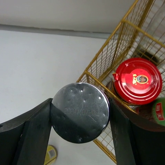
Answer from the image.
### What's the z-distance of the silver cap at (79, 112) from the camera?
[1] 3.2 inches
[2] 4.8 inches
[2]

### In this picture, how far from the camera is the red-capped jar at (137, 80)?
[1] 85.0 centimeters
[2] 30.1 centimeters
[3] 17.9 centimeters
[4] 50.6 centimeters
[3]

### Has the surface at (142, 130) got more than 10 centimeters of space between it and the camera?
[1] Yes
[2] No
[2]

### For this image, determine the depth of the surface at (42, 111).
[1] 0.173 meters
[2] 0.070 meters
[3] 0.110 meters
[3]

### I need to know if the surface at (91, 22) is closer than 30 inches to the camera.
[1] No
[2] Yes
[2]

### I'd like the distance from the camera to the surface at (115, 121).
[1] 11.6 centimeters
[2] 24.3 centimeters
[1]

